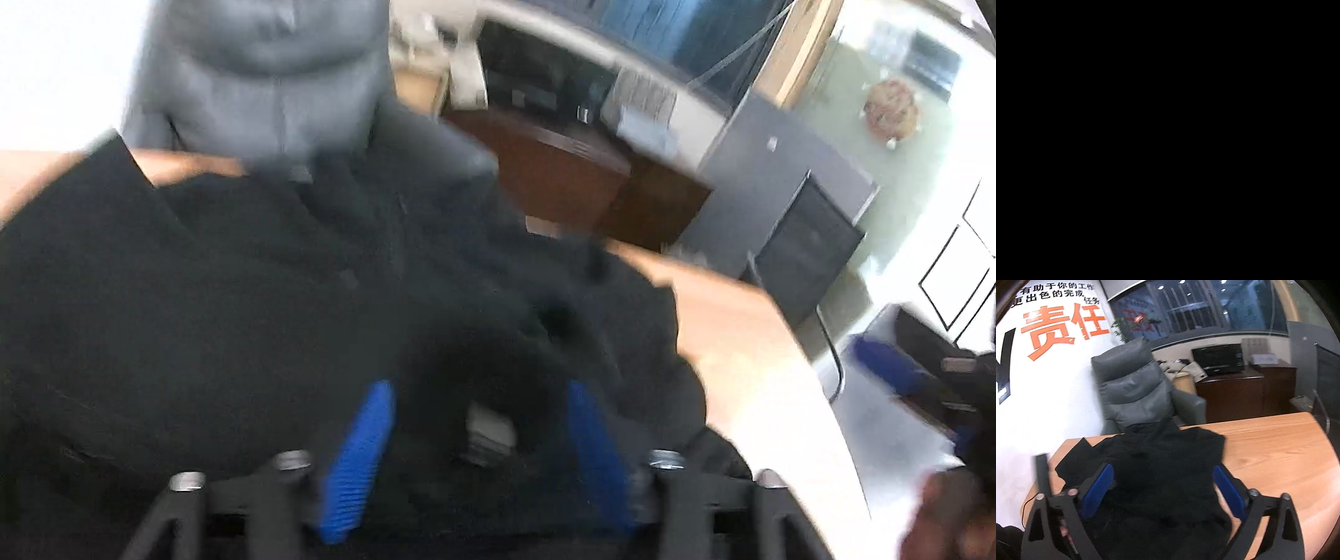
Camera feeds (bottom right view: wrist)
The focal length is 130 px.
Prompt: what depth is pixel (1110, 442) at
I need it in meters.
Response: 0.515 m.

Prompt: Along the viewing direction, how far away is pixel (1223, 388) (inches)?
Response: 45.6 in.

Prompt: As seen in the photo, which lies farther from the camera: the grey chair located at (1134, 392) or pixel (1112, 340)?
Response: Pixel (1112, 340).

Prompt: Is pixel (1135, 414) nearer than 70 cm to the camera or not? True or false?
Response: False.

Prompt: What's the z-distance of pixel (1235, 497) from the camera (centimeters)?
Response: 6.7 cm.

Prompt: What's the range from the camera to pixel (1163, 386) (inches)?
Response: 44.0 in.

